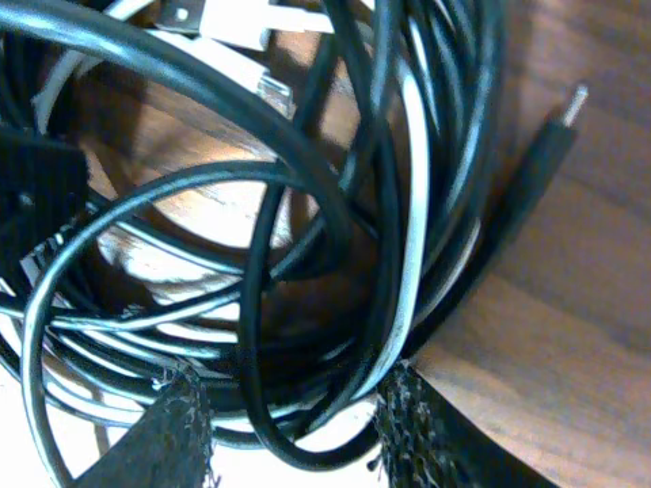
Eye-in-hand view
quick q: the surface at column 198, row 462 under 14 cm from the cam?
yes
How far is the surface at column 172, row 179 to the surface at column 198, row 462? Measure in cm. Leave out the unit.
6.0
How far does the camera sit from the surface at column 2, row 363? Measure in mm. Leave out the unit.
109
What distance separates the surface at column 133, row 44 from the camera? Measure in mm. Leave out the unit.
58
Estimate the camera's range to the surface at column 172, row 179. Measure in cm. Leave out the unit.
9.1
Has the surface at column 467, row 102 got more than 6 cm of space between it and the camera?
yes
